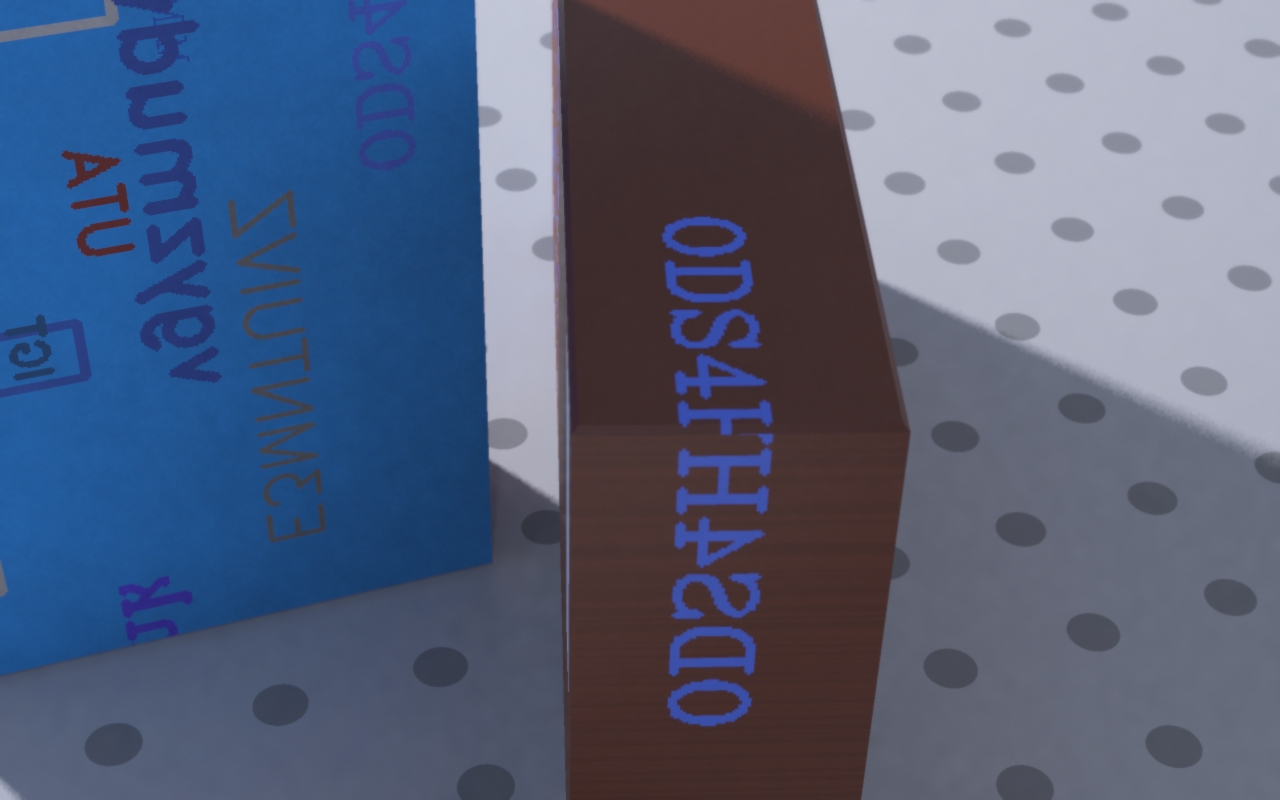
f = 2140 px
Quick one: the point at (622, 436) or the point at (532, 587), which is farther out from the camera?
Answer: The point at (532, 587).
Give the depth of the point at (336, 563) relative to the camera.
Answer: 335 millimetres.
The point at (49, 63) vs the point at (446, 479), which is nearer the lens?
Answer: The point at (49, 63).
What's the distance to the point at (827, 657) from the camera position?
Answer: 249 millimetres.
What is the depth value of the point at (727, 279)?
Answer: 246 millimetres.
